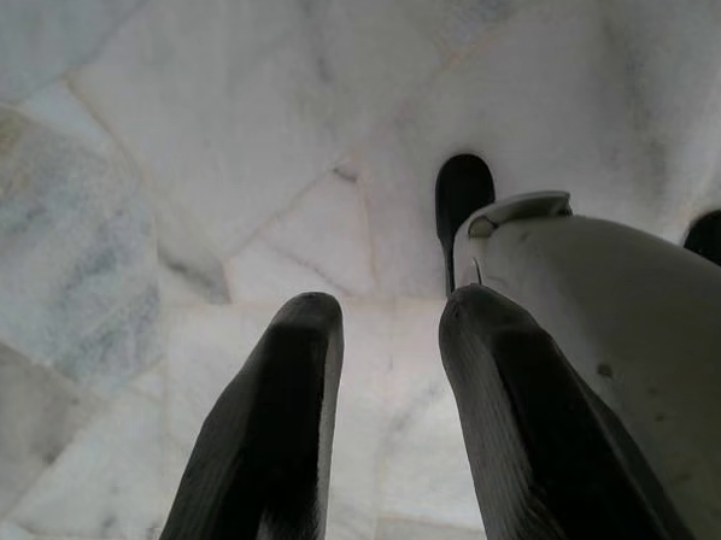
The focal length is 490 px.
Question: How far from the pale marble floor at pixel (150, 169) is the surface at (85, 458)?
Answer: around 46 cm

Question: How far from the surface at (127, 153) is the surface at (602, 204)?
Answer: around 61 cm

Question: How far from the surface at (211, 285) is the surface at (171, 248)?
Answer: around 7 cm

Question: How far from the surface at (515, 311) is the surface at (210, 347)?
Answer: around 66 cm

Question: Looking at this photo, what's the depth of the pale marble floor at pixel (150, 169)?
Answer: around 65 cm

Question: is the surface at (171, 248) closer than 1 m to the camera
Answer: yes

